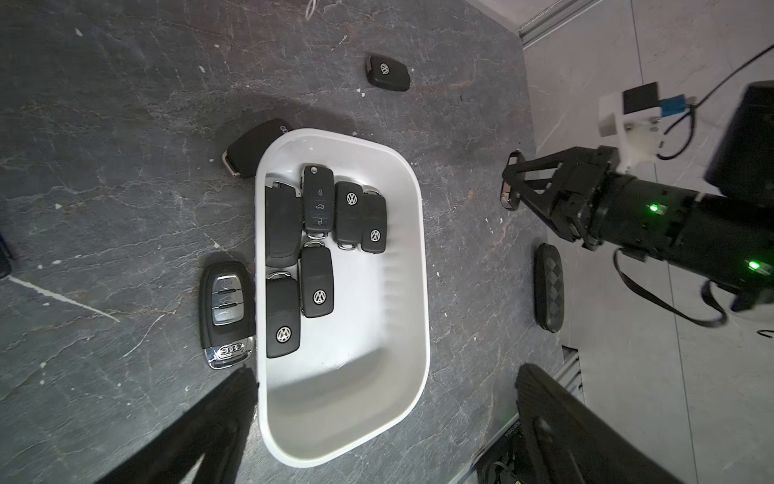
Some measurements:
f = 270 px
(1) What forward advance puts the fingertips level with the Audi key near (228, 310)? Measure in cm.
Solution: 10.8
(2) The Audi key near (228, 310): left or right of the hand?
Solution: left
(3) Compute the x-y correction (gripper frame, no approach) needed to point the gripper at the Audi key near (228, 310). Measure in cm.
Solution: 12.9 left, 6.6 down
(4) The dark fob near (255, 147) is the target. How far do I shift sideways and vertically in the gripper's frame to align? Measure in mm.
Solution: 115 left, 42 up
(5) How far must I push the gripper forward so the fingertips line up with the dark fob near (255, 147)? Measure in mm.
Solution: 183
